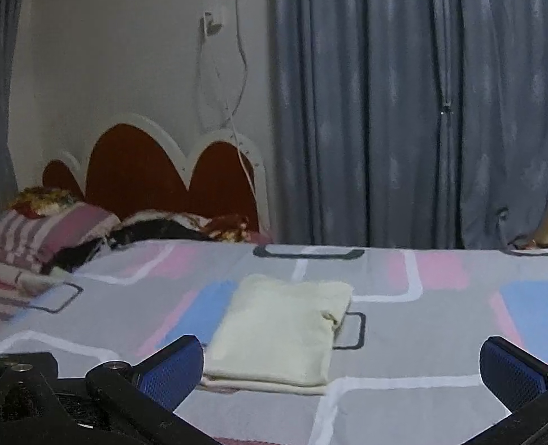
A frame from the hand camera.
- What's the depth of pixel (118, 111) in this frame? No need to be exact.
- 7 feet
- What's the depth of pixel (470, 226) in this frame? No need to be exact.
- 5 feet
- What's the depth of pixel (311, 126) in this frame? No need to be exact.
- 5 feet
- What's the depth of pixel (430, 129) in this frame? No need to be exact.
- 5 feet
